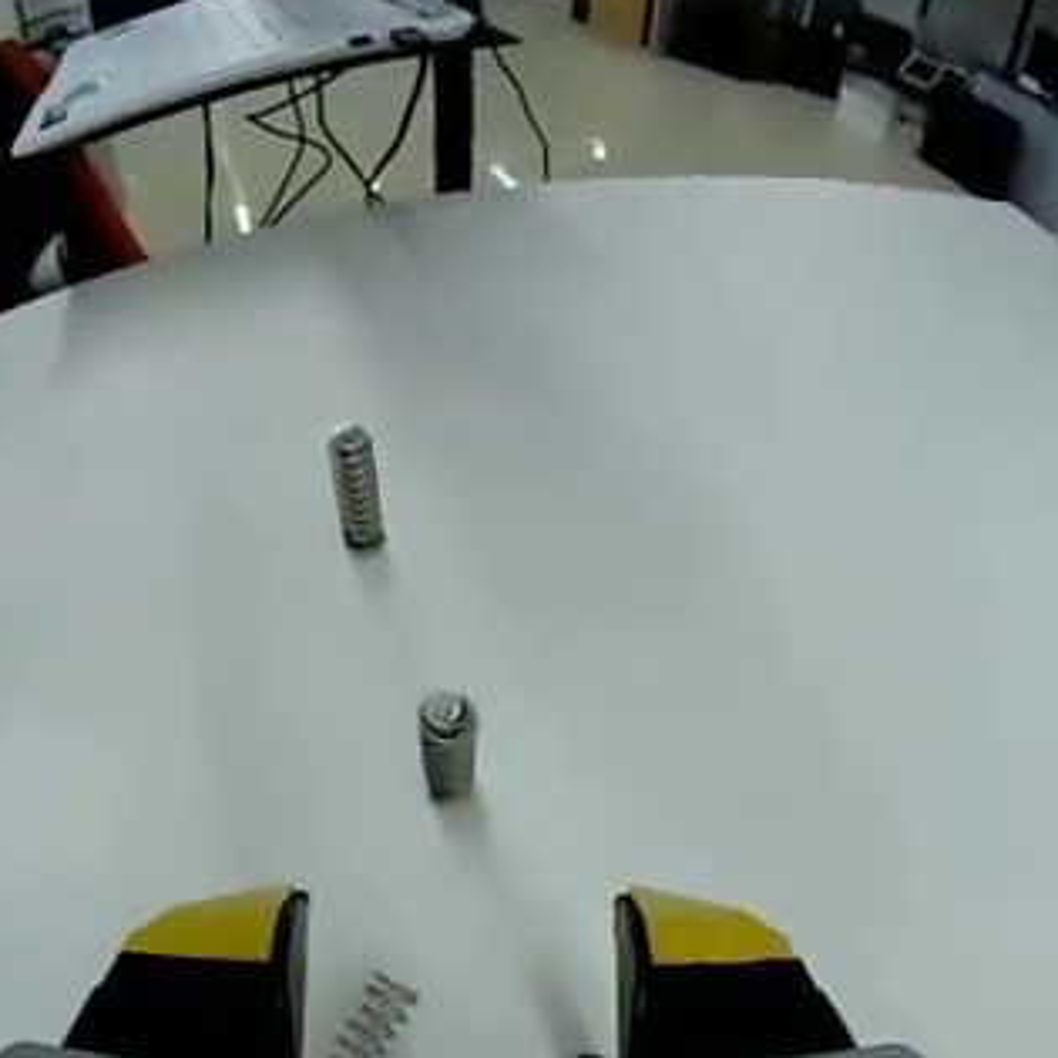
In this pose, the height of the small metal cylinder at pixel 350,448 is 0.057 m.
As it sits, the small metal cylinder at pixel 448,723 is 0.058 m tall.
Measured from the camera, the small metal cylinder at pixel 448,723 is 0.178 m away.
